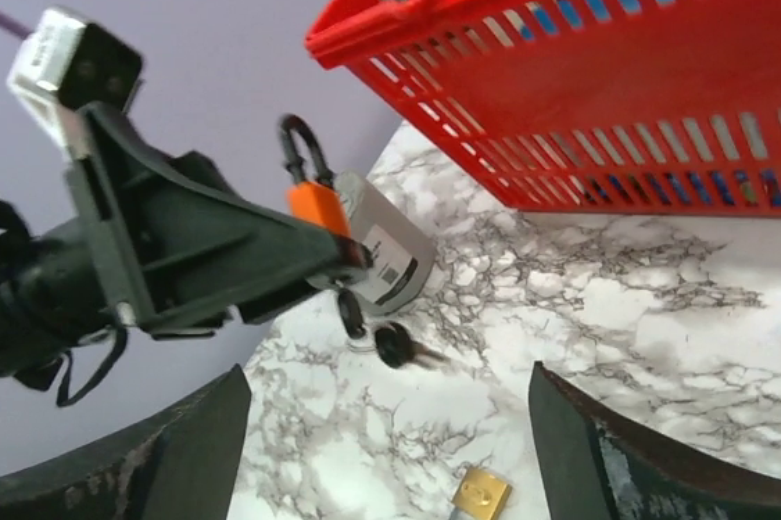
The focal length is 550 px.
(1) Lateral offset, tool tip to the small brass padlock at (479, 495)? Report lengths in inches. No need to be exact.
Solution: right 2 in
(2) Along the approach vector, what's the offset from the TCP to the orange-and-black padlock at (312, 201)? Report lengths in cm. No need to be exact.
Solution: 11 cm
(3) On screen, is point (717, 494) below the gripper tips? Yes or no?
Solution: yes
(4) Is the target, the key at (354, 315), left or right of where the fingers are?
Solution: left
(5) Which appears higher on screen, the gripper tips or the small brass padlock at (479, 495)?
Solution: the gripper tips
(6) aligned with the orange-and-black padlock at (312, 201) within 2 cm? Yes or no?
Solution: no
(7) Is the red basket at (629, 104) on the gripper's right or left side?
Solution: right
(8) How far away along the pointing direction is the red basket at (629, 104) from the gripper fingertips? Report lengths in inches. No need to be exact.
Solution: 8 in
